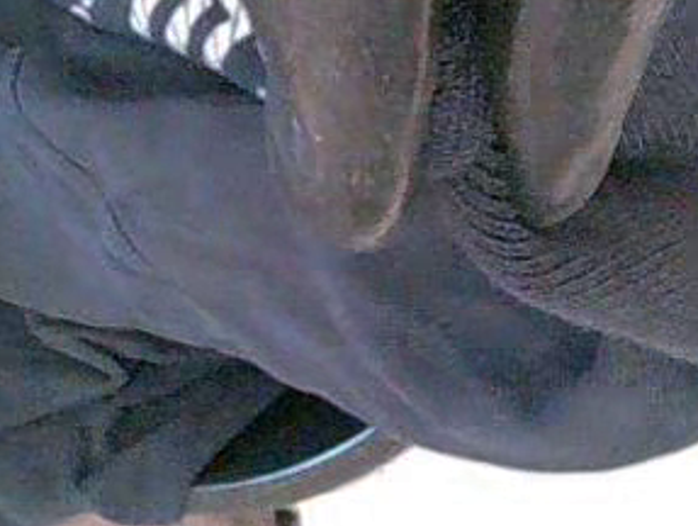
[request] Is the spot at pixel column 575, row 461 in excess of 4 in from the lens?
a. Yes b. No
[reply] a. Yes
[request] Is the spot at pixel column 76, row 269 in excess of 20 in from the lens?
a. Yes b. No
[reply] b. No
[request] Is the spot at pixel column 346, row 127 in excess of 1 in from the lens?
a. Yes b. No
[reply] a. Yes
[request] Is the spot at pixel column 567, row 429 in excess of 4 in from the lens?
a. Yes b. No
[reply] a. Yes
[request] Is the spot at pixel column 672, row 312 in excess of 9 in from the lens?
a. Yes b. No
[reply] b. No
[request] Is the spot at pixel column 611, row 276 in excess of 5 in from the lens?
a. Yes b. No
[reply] b. No
